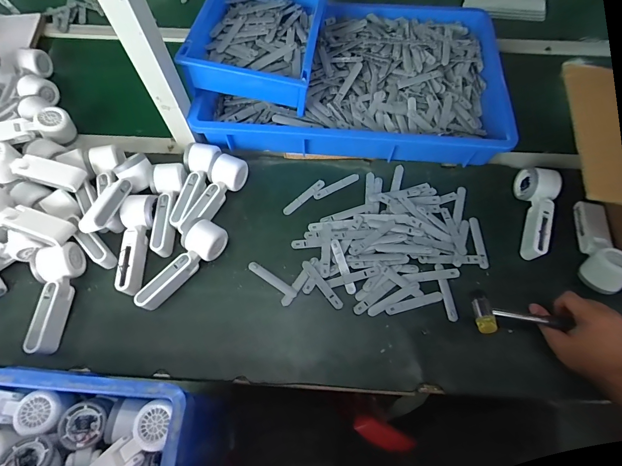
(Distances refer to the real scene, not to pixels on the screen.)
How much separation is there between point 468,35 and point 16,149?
95.2cm

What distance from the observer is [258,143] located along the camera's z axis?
652mm

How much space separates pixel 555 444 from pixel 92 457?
681 millimetres

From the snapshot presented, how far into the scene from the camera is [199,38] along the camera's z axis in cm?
60.3

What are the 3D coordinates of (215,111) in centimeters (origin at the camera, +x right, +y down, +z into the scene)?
(-18.6, -23.5, 66.5)

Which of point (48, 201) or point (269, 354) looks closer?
point (269, 354)

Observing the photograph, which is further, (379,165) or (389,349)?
(379,165)

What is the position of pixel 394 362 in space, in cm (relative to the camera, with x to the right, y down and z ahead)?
(12.7, 19.6, 52.2)

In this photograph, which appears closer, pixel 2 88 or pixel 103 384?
pixel 103 384

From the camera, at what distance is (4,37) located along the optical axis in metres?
0.827

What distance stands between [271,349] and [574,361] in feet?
1.456

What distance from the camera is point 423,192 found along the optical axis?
64.9cm

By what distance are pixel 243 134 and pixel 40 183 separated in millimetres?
357

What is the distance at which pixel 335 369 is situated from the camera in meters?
0.518

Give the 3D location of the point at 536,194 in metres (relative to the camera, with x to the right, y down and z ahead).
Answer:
(0.404, -0.069, 0.614)

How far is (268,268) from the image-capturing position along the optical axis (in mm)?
583

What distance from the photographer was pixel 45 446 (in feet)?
1.466

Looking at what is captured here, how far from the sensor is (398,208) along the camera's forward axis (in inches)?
24.41

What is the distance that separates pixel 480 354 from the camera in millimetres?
529

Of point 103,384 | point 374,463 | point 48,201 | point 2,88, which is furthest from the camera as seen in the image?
point 2,88

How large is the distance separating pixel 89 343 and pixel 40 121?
1.423 feet

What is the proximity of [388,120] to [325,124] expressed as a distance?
0.136 meters

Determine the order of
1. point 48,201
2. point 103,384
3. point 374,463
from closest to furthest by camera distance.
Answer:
point 103,384, point 374,463, point 48,201
